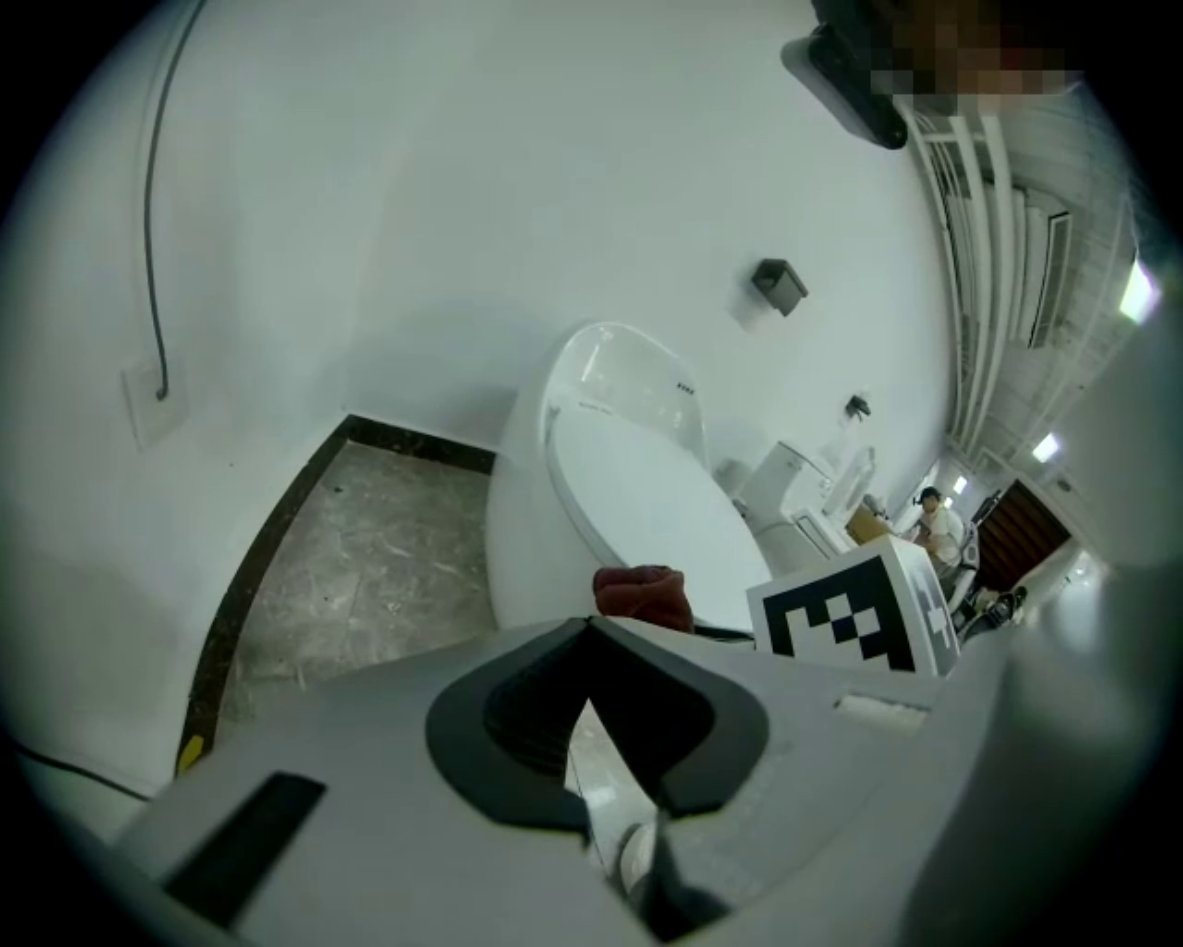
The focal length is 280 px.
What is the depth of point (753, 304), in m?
0.811
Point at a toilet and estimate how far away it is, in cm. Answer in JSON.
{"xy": [629, 483], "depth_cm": 34.7}
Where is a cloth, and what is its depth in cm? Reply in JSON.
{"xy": [642, 594], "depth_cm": 18.2}
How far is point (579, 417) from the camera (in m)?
0.435
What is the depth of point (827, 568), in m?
0.083
